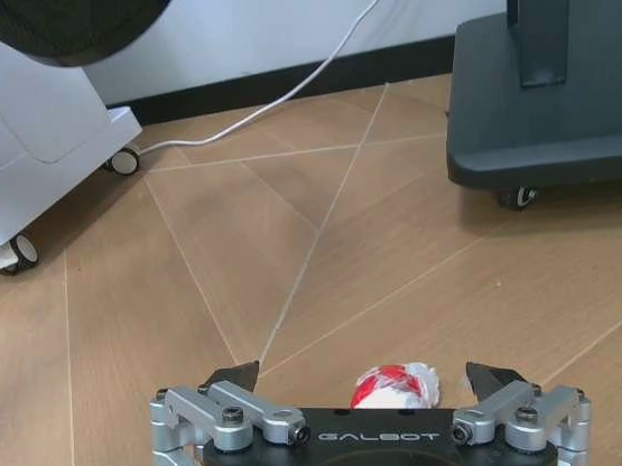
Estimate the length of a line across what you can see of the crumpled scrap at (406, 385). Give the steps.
Real span ~ 5.4 cm
Opposite edges: (355, 385), (438, 385)
Span in pixels = 438 - 355 = 83 px
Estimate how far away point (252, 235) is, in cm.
51.4
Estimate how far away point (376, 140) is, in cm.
62.4
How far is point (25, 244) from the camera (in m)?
0.58
